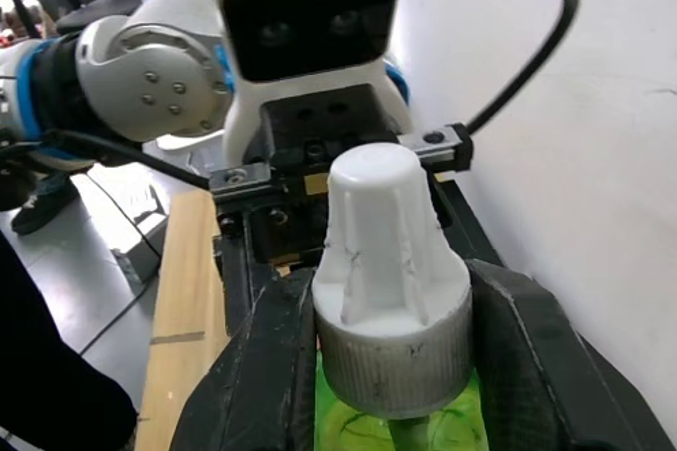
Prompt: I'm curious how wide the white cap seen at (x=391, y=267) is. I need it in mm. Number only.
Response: 26

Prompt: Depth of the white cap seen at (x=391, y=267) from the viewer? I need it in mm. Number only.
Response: 82

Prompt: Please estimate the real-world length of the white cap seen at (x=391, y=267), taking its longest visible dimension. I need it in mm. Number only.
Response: 46

